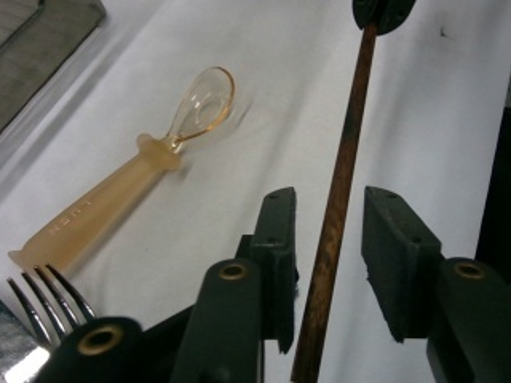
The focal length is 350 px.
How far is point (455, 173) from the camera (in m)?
0.18
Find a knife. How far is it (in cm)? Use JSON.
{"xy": [18, 356], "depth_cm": 13.8}
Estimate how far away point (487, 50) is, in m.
0.22
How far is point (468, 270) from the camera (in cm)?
6.9
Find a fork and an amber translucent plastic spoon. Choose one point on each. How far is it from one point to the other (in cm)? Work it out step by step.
Fork: pixel (43, 339), depth ≈ 14.2 cm
Amber translucent plastic spoon: pixel (74, 230), depth ≈ 15.5 cm
Difference across the image ≈ 4.4 cm
Depth difference = 15.5 - 14.2 = 1.3 cm
Distance = √(difference across the image² + depth difference²) = √(4.4² + 1.3²) = 4.6 cm
